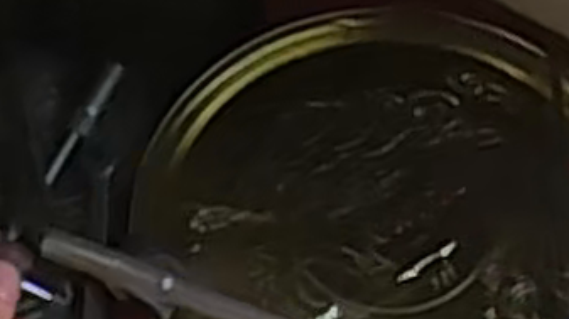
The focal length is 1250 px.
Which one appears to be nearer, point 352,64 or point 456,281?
point 456,281

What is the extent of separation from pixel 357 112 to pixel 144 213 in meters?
0.132

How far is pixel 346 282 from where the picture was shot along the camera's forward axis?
2.071 feet

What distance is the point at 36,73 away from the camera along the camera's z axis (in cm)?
72.1

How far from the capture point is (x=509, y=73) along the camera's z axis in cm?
68.9

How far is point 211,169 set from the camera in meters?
0.671

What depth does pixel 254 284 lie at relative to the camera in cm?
63.3

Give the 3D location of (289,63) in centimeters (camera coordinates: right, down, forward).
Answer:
(0.3, -5.5, 71.2)

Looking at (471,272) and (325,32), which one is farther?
(325,32)

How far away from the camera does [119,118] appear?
0.691 meters

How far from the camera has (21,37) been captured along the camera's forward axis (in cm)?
73.5

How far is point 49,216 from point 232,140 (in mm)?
107

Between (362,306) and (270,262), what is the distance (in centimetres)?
5.3

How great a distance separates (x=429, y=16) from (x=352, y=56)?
50 mm

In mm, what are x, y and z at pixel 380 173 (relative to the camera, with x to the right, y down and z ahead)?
(51, 7, 665)

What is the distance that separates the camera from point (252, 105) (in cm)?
69.8

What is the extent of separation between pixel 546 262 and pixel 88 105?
26.3cm

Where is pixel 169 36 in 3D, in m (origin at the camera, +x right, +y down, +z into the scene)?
(-0.066, -0.071, 0.723)

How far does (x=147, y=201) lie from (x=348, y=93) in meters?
0.131

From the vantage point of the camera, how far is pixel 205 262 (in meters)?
0.639

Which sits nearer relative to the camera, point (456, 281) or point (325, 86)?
point (456, 281)
